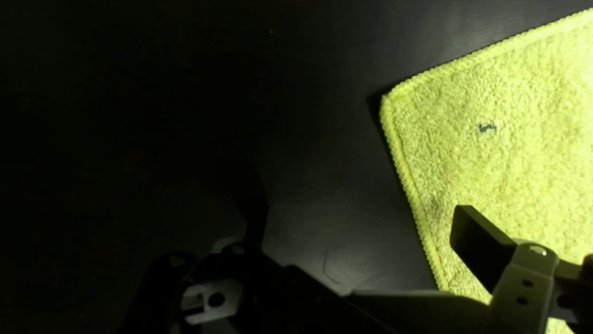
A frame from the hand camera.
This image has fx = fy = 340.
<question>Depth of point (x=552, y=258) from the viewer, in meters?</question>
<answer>The depth is 0.112m.</answer>
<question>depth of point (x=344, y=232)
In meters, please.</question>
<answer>Its depth is about 0.173m.</answer>
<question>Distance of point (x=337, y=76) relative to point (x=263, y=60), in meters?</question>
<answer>Around 0.033m, point to point.</answer>
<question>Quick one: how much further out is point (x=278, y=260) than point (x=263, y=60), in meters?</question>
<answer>Something like 0.024m.</answer>
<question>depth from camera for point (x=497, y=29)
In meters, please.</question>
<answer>That's 0.156m.</answer>
